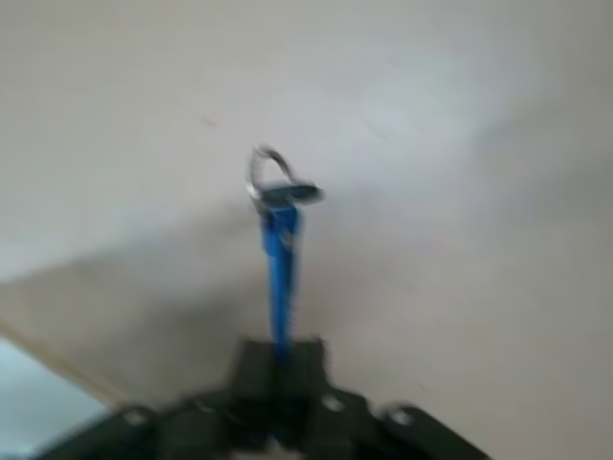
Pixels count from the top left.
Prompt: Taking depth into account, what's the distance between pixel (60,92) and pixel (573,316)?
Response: roughly 20.3 inches

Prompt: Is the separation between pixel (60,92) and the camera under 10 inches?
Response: no

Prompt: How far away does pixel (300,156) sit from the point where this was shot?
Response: roughly 14.1 inches

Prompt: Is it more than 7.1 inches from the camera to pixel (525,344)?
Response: yes

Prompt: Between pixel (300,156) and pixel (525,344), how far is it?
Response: roughly 10.8 inches

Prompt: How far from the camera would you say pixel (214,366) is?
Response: roughly 15.2 inches

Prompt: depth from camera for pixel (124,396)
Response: roughly 15.6 inches

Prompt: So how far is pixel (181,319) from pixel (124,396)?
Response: roughly 4.0 inches

